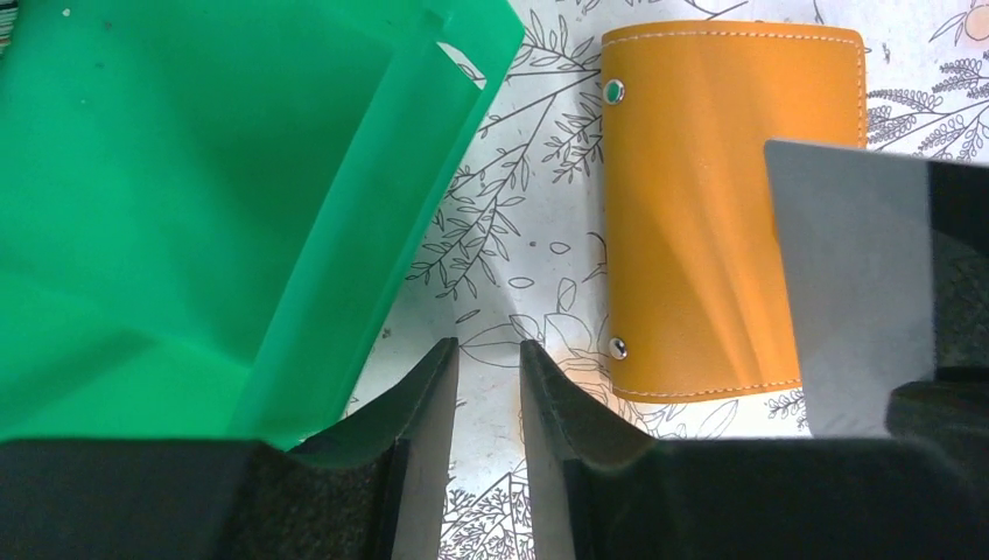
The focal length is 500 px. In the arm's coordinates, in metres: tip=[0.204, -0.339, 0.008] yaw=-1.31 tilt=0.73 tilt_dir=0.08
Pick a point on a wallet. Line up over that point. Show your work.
Wallet: pixel (723, 211)
Where the gripper would land: (487, 344)
Offset right in the image ≈ 0.063 m
Offset up in the image ≈ 0.040 m
Image right, in the arm's axes = (cos(yaw), sin(yaw)) = (cos(-1.31), sin(-1.31)) = (0.258, -0.966)
Image up, in the arm's axes = (-sin(yaw), cos(yaw)) = (0.966, 0.258)
Move = offset right * image right + offset up * image up = 0.063 * (0.258, -0.966) + 0.040 * (0.966, 0.258) = (0.055, -0.051) m
Goal = tip + move = (0.204, -0.339) + (0.055, -0.051) = (0.259, -0.390) m
Length of the move = sqrt(0.055^2 + (-0.051)^2) = 0.075 m
Lined up before the move (within 0.02 m)? 0.075 >= 0.02, so no
